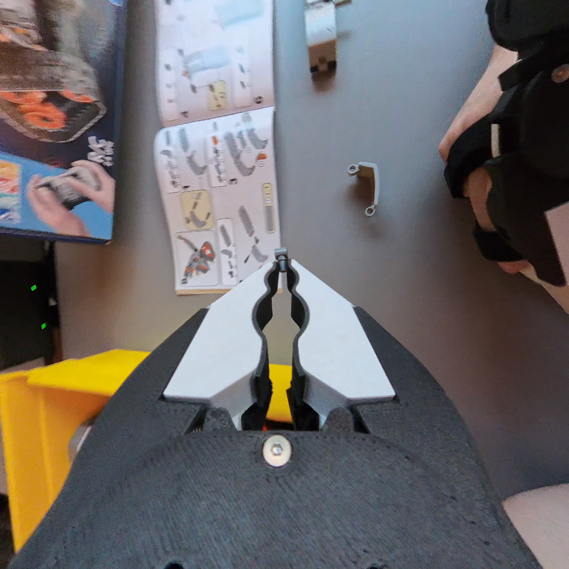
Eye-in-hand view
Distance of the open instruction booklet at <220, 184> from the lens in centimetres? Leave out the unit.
24.0
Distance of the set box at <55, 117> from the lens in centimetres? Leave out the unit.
20.9
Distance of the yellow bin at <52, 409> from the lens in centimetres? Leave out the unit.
23.8
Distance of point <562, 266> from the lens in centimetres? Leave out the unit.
11.6
